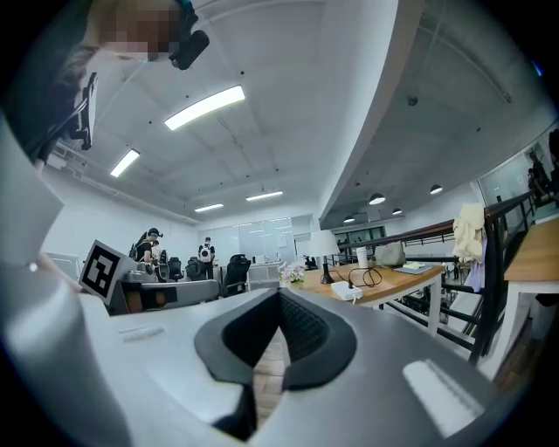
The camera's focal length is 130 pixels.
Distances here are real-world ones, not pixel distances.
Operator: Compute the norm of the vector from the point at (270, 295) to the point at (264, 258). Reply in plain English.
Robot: About 3.82 m apart.
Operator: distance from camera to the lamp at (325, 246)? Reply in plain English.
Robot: Somewhere near 0.80 m.
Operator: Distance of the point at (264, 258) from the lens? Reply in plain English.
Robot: Somewhere near 3.77 m.
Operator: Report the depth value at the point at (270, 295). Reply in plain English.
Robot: Close to 0.10 m.
